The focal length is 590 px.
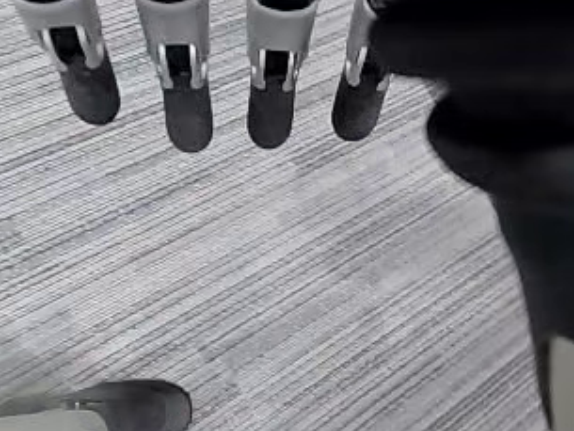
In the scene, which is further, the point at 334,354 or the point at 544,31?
the point at 334,354

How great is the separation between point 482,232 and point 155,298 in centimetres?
40.4

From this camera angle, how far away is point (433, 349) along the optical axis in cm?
66.4

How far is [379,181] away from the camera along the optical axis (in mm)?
696

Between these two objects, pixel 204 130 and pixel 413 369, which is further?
pixel 413 369

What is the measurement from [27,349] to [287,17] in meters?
0.479

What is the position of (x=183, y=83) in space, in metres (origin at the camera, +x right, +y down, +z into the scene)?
(-0.029, -0.037, 0.166)

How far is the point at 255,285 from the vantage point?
613 millimetres

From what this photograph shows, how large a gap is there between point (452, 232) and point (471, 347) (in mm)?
136

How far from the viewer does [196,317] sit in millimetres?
584

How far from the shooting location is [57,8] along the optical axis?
0.121m

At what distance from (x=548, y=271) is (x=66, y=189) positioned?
56.0 centimetres

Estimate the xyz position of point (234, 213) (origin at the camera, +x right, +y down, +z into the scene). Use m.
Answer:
(-0.056, -0.002, 0.625)

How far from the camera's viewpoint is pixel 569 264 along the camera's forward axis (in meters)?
0.068

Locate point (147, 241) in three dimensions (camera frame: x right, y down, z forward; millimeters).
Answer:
(-140, 27, 586)

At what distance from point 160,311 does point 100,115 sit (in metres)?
0.430

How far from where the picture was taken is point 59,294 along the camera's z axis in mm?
546

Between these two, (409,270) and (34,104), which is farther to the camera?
(409,270)

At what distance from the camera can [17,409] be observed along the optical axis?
510mm

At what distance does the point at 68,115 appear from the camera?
1.940 ft

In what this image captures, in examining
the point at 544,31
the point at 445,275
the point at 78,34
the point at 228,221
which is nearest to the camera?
the point at 544,31

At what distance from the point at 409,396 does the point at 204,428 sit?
0.228 metres

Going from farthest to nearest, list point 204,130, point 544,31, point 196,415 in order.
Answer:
point 196,415 → point 204,130 → point 544,31
